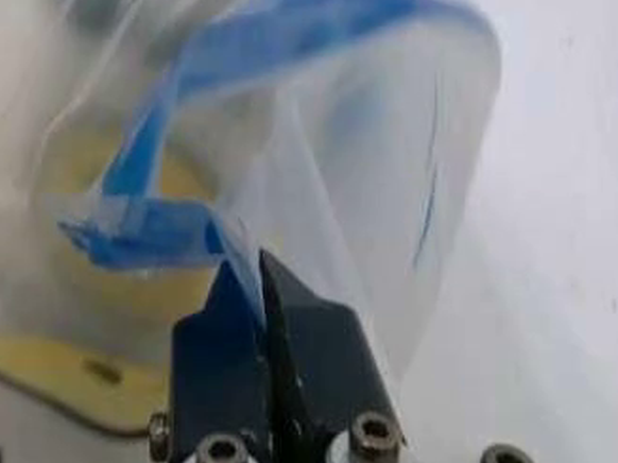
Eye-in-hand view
<question>I'd like to know the distance between pixel (501, 333) and pixel (590, 154).
A) 7.9 cm
B) 12.1 cm</question>
<answer>A)</answer>
<question>What's farther from the viewpoint: pixel (246, 346) or pixel (590, 154)?
A) pixel (246, 346)
B) pixel (590, 154)</question>
<answer>B)</answer>
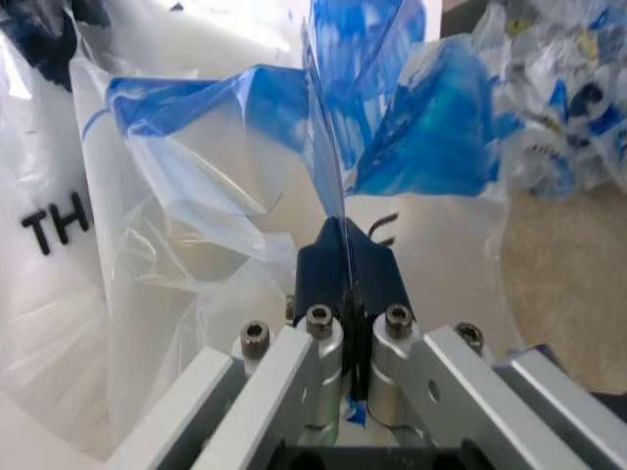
<question>I'd like to know the distance between pixel (589, 316) and pixel (390, 293).
A) 140.5 cm
B) 36.0 cm
C) 71.1 cm</question>
<answer>C)</answer>
<question>What's farther from the viewpoint: pixel (33, 400) or pixel (558, 86)?
A) pixel (33, 400)
B) pixel (558, 86)</question>
<answer>B)</answer>
